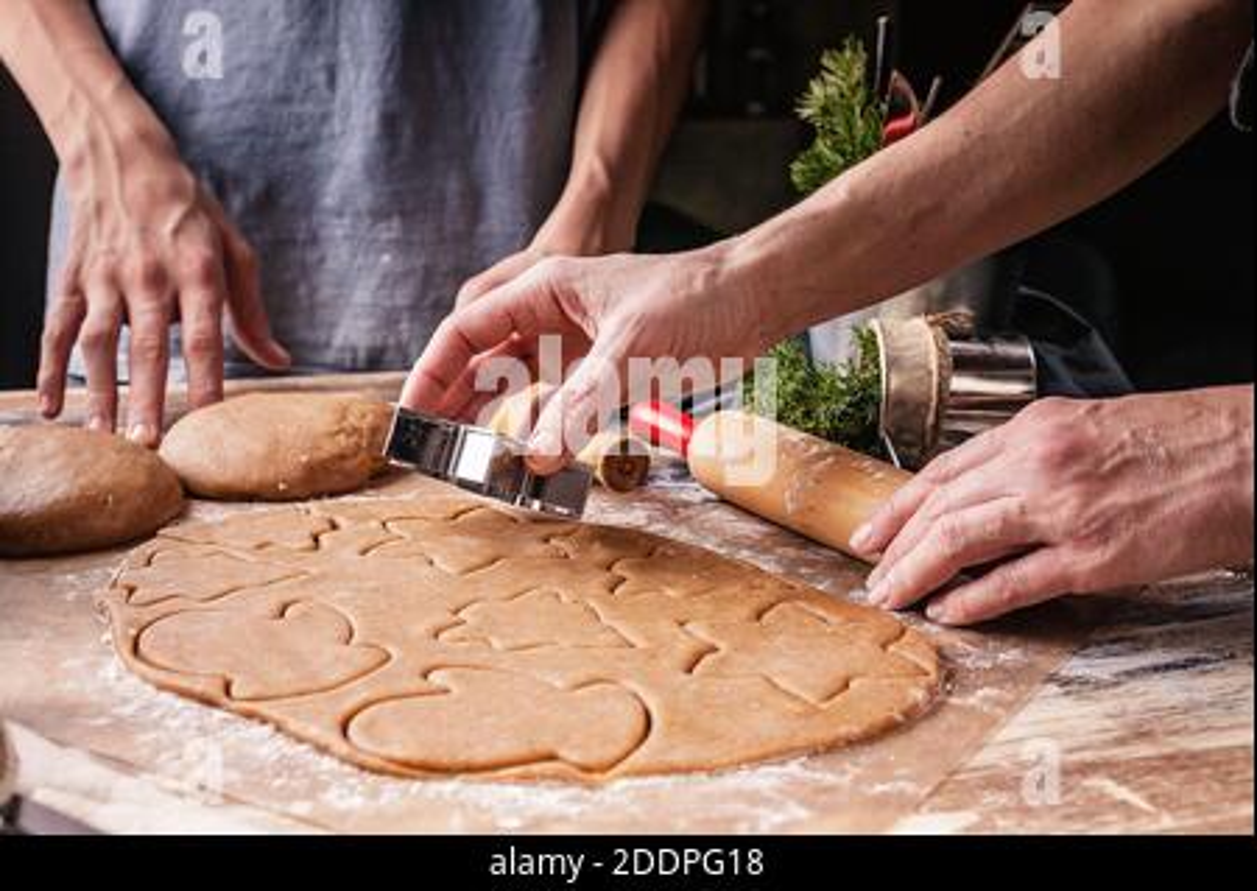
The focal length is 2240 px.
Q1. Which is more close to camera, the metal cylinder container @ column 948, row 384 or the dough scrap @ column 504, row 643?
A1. For the metal cylinder container @ column 948, row 384 versus the dough scrap @ column 504, row 643, closer to the camera is the dough scrap.

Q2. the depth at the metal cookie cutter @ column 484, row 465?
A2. The range from the camera to the metal cookie cutter @ column 484, row 465 is 3.8 feet.

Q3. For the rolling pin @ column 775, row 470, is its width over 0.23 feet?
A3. No.

